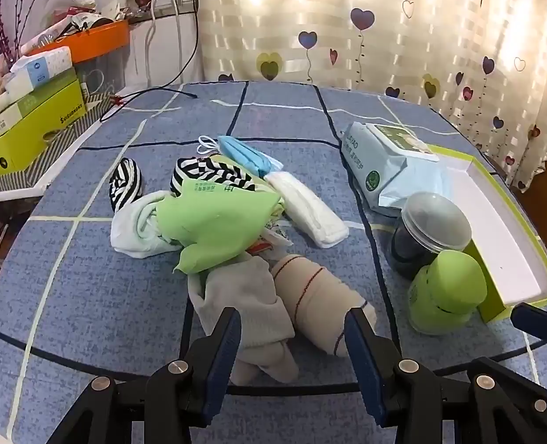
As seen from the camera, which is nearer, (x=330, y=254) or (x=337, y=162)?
(x=330, y=254)

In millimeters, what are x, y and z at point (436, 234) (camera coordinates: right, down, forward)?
(134, 8, 193)

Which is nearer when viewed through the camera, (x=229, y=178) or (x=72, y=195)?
(x=229, y=178)

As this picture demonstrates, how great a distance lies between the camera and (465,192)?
0.342 m

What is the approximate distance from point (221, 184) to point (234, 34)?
544 mm

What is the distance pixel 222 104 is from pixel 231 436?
50.7 centimetres

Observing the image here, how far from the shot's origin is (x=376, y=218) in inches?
10.97

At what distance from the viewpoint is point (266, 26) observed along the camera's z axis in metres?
0.521

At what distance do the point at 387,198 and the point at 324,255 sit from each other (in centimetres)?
8.9

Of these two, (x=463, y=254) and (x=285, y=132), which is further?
(x=285, y=132)

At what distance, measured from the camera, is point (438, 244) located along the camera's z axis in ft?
0.611

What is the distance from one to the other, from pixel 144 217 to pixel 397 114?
0.561 meters

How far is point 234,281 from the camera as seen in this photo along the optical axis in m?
0.155

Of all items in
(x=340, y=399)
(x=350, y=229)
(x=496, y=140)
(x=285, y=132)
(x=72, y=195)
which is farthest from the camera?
(x=496, y=140)

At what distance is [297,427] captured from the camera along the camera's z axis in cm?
13.8

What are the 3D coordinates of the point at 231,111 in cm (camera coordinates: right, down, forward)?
(-7.6, -20.0, 45.5)

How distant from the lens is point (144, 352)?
0.169 m

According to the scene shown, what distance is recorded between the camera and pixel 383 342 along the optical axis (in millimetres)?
85

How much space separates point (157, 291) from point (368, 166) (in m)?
0.255

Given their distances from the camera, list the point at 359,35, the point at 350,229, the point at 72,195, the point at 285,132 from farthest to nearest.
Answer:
1. the point at 359,35
2. the point at 285,132
3. the point at 72,195
4. the point at 350,229

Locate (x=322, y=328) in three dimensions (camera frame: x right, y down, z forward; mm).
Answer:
(30, 65, 154)

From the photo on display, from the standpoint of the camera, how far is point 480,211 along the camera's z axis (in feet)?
1.027

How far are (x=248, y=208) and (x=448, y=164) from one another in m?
0.385
